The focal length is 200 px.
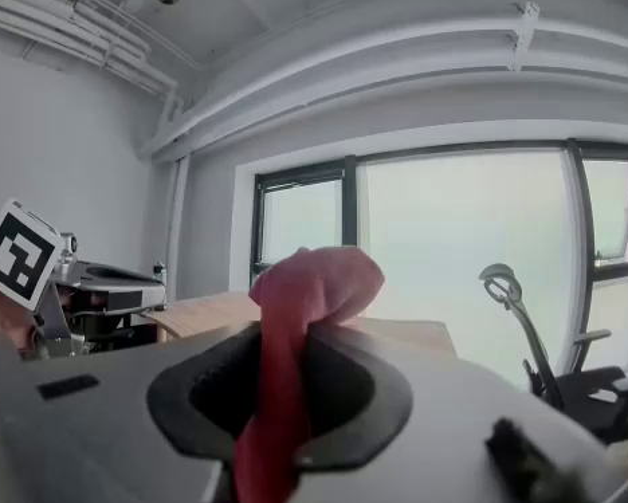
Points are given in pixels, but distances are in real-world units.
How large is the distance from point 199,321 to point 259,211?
1201mm

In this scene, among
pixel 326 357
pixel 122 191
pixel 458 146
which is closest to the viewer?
pixel 326 357

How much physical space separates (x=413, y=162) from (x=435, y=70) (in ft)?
2.126

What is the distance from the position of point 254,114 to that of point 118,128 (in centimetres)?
165.8

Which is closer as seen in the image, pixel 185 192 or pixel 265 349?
pixel 265 349

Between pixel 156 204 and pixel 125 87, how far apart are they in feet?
4.677

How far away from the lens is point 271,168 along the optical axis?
65.30 inches

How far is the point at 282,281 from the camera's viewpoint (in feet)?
0.324

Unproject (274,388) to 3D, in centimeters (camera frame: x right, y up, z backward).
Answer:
(-1.7, -6.8, -9.1)

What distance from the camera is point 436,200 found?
1.248 m

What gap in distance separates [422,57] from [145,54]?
7.864 ft

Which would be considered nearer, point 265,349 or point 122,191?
point 265,349

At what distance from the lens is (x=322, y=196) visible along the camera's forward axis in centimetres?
160.3

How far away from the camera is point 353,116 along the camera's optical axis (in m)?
1.124

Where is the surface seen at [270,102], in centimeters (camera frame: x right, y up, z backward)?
(-24.8, 90.5, -101.0)

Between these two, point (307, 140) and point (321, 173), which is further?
point (321, 173)

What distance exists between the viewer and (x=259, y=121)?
1.276 metres

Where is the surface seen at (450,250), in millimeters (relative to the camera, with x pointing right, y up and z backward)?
(879, -13, -1215)

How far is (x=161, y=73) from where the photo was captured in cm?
123.3

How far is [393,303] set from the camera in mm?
1382

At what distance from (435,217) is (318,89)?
1.085m

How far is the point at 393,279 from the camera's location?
1384mm

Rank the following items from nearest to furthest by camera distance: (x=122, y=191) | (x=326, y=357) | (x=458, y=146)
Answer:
(x=326, y=357), (x=458, y=146), (x=122, y=191)
